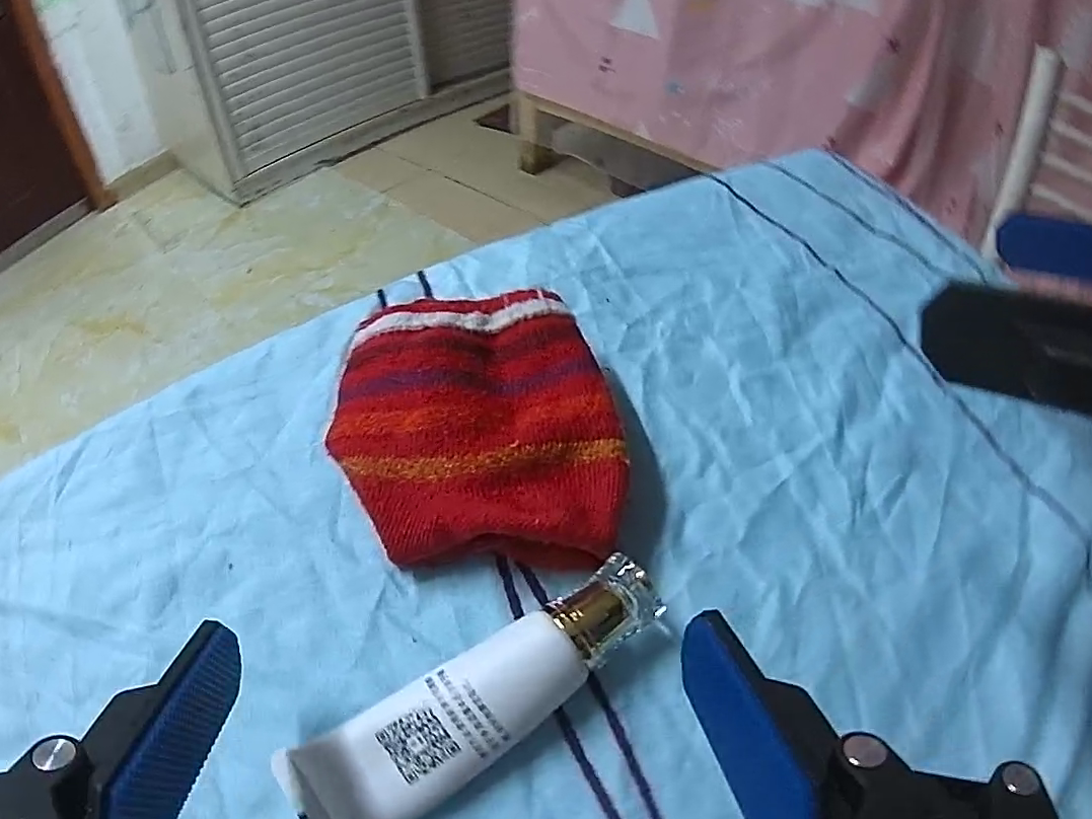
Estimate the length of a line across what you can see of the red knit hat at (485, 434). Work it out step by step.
Actual size ≈ 7.2 cm
Opposite edges: (329, 450), (619, 421)
Size in the image = √((619 - 329)² + (450 - 421)²) = 291 px
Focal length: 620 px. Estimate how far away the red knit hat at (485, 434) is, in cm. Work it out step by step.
Depth = focal length × actual size / size in the image = 620 × 7.2 / 291 = 15.3 cm
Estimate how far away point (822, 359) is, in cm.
17.7
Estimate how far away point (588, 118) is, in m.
1.37
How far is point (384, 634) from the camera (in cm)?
13.9
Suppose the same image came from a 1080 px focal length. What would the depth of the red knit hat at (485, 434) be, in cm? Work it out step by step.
Depth = focal length × actual size / size in the image = 1080 × 7.2 / 291 = 26.7 cm
